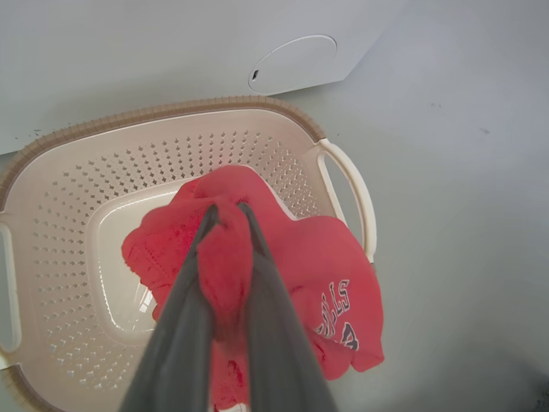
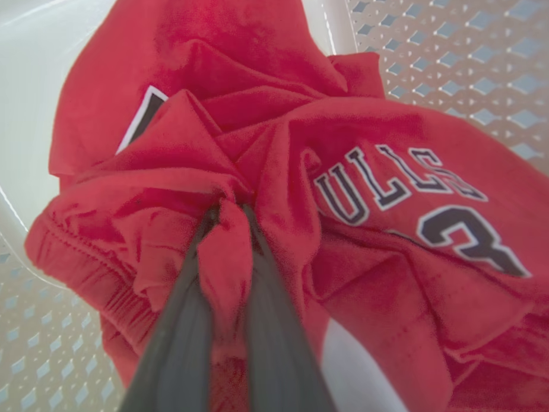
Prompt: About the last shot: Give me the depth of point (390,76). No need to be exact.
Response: Approximately 0.18 m.

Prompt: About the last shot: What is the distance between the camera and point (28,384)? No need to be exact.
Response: Point (28,384) sits about 0.13 m away.

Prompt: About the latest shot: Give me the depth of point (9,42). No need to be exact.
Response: 0.15 m.

